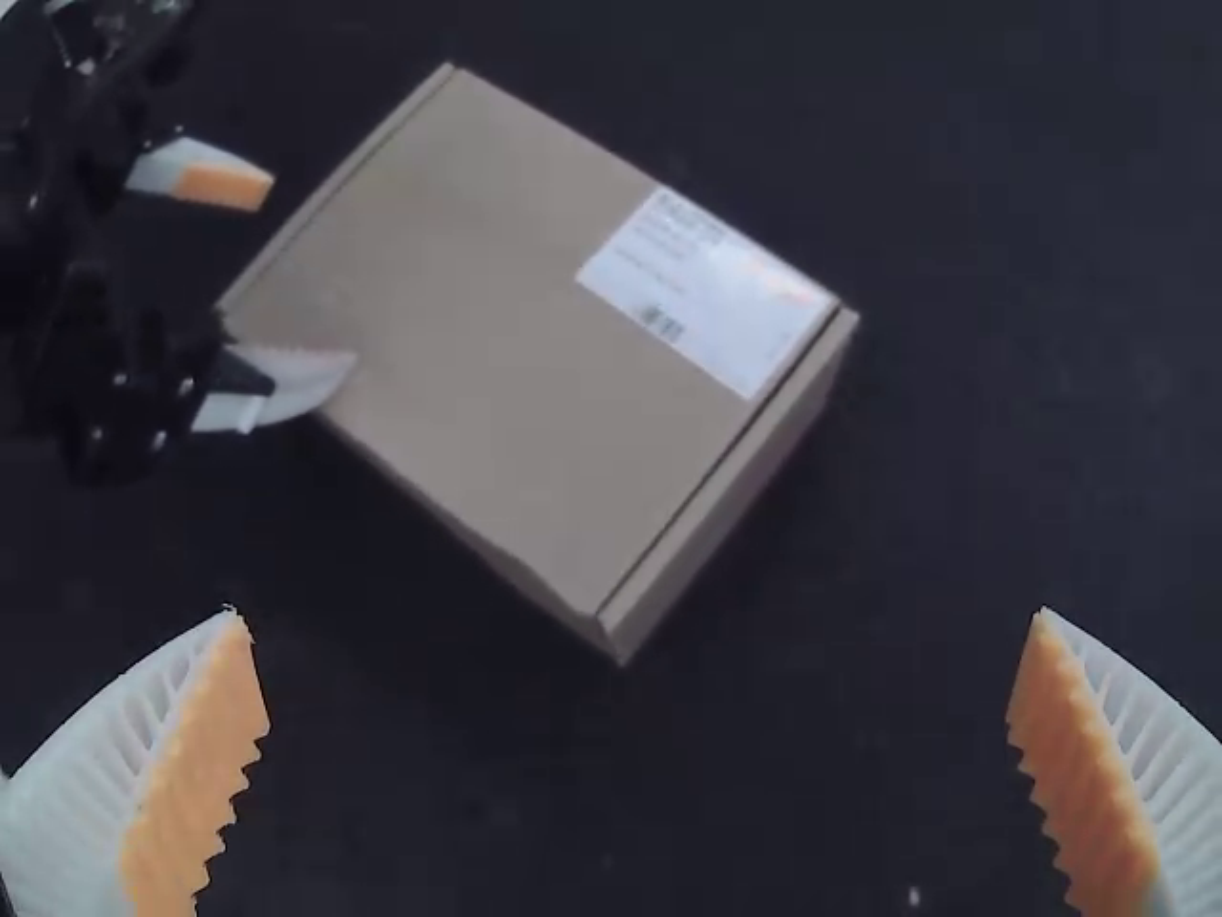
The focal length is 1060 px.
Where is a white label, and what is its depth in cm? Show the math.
Pixel: (690, 277)
Endpoints: (619, 228), (793, 350)
Apparent size = √((793 - 619)² + (350 - 228)²) = 213 px
True size ≈ 6.8 cm
Distance from the camera = focal length × true size / apparent size = 1060 × 6.8 / 213 = 33.8 cm
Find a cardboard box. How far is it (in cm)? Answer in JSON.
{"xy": [592, 373], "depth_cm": 31.4}
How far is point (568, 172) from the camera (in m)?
0.34
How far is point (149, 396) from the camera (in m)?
0.25
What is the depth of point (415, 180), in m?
0.34
